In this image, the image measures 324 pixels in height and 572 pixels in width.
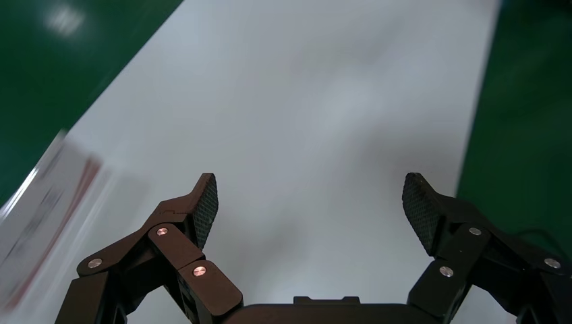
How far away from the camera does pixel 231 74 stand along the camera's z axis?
0.468 meters

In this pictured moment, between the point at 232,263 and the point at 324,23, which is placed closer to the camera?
the point at 232,263

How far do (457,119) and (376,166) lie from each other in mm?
188

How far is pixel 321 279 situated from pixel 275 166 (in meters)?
0.168

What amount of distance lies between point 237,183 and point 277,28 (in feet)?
0.937

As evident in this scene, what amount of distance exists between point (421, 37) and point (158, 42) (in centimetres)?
47.0

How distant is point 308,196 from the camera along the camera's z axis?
0.423m

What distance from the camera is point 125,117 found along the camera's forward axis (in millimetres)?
419

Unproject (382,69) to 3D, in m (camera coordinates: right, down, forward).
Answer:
(0.168, -0.168, 0.514)

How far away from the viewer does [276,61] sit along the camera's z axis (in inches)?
19.20

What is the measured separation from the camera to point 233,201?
1.337 ft

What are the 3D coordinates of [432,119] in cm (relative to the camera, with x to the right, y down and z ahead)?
(24.8, -7.8, 49.9)

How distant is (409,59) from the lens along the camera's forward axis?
0.531 meters

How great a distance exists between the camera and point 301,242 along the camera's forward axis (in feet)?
1.316

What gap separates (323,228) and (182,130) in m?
0.247

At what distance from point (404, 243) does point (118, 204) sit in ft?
1.306

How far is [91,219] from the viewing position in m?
0.374

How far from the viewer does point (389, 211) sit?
0.433 m

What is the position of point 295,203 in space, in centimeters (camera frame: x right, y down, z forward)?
(1.3, 5.4, 41.7)

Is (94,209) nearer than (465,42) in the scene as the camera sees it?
Yes
